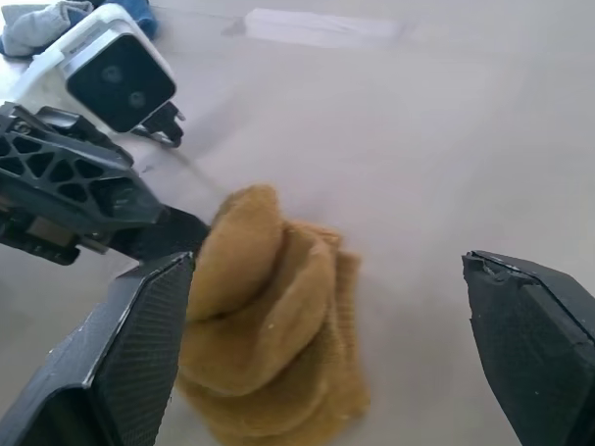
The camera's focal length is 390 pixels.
[request] Check the photo: how much farther is the spot at (85, 96) than the spot at (124, 369) (centimeters)?
[reply] ~11.9 centimeters
[request] I'm wondering how far the spot at (134, 54) is from the spot at (124, 369). Give it in centimeters.
[reply] ~16.5 centimeters
[request] How much farther off is the spot at (134, 54) than the spot at (528, 352) (centimeters)?
[reply] ~10.9 centimeters
[request] If I'm looking through this camera, how far away is the spot at (212, 286) (centimeters)?
[reply] ~13.4 centimeters
[request] Any idea how far the spot at (180, 136) is from the spot at (212, 286) (centimeters)?
[reply] ~16.1 centimeters
[request] How far does the spot at (371, 399) lie from the point of view of this shot (centimeters)?
[reply] ~13.7 centimeters
